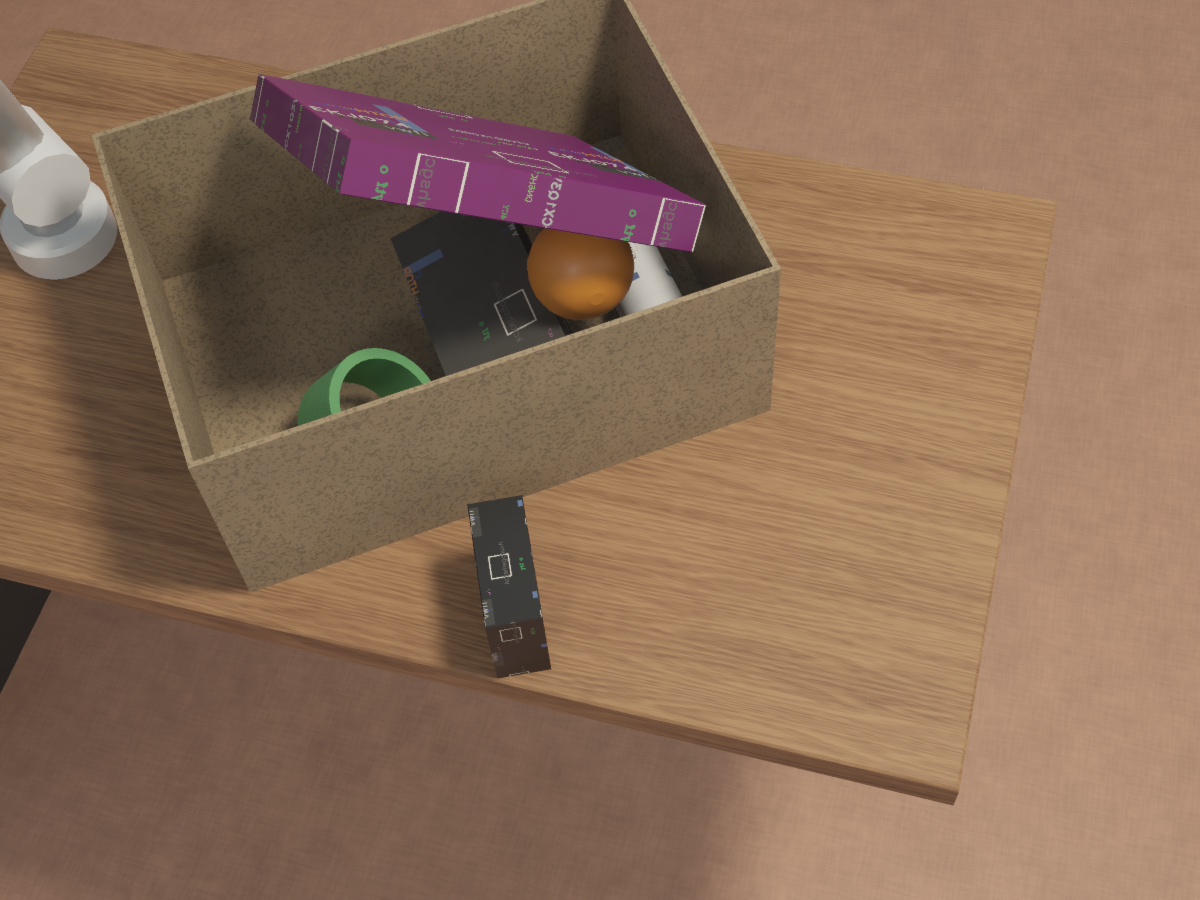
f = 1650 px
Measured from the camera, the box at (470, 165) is 100.9 cm away.
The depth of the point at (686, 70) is 242.5 cm.
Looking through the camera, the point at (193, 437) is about 108.7 cm away.
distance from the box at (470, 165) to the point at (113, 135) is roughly 31.8 cm
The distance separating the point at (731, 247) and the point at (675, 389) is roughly 10.9 cm.
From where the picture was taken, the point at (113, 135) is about 117.4 cm away.
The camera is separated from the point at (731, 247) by 116.2 cm.
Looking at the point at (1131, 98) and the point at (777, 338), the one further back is the point at (1131, 98).
